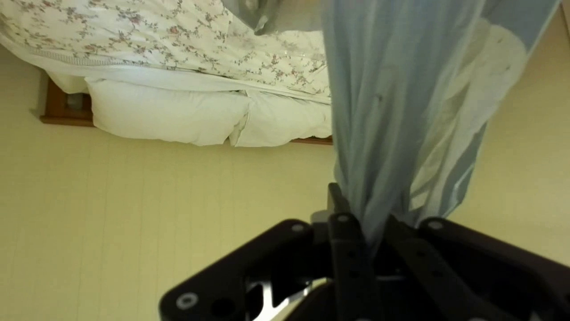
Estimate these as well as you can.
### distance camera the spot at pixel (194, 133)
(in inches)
From the viewpoint of this photo, the spot at pixel (194, 133) is 62.2 in away.

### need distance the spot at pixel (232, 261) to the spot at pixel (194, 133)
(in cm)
Between the spot at pixel (232, 261) and the spot at pixel (194, 133), the distance is 155.0 cm.

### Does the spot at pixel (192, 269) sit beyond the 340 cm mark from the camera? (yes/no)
No.

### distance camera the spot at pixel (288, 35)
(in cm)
The estimated depth of the spot at pixel (288, 35) from the camera is 117.4 cm.

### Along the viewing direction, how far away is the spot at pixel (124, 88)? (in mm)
Seen from the camera, the spot at pixel (124, 88) lies at a depth of 1325 mm.

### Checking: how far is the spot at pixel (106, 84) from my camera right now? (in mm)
The z-distance from the camera to the spot at pixel (106, 84) is 1296 mm.

